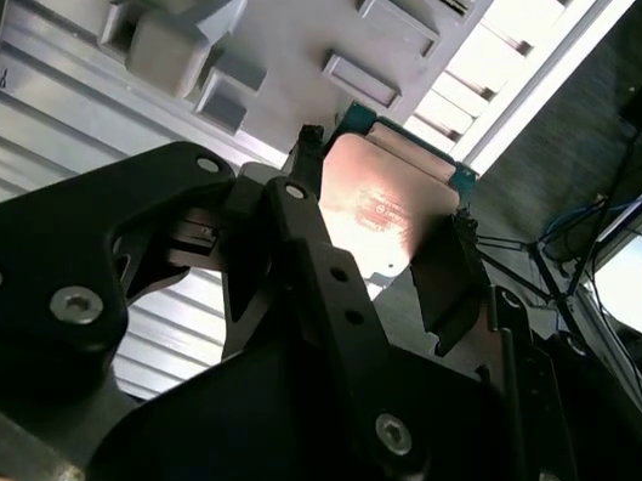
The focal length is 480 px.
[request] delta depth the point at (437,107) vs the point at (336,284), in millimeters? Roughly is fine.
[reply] Approximately 281 millimetres
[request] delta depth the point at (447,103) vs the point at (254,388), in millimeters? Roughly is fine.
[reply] Approximately 292 millimetres
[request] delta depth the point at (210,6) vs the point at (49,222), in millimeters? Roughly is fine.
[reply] Approximately 175 millimetres
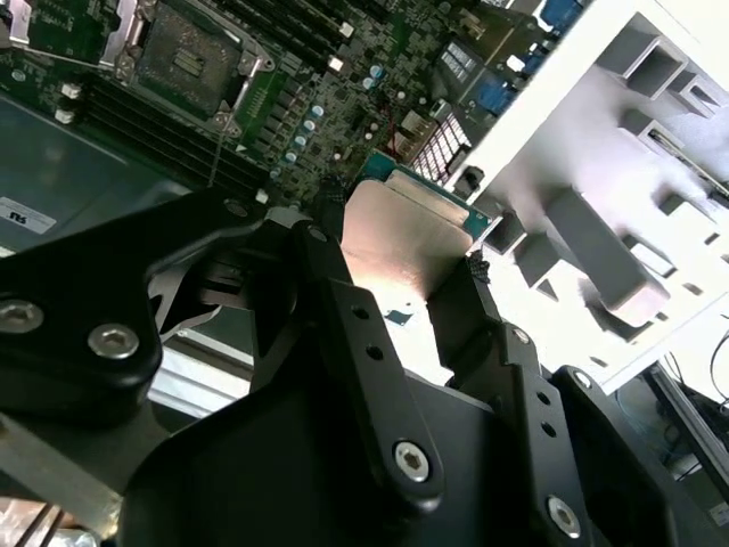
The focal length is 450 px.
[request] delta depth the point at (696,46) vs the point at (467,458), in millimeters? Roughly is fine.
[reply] Approximately 243 millimetres
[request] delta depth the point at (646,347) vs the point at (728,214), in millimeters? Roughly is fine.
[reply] Approximately 100 millimetres
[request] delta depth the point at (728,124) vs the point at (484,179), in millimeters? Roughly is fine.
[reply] Approximately 145 millimetres
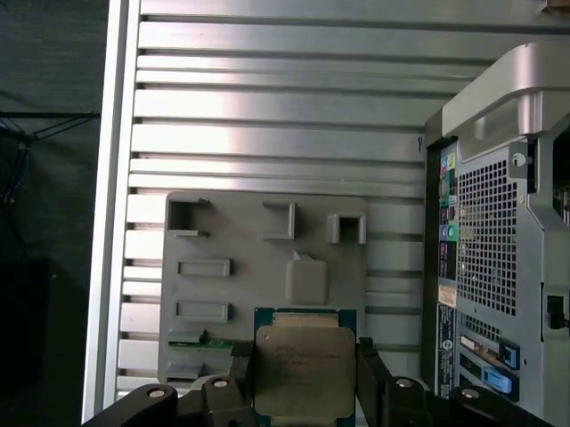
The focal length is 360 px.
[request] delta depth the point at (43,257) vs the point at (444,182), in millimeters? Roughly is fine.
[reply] Approximately 898 millimetres
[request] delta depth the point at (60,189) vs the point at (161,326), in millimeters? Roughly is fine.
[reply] Approximately 900 millimetres
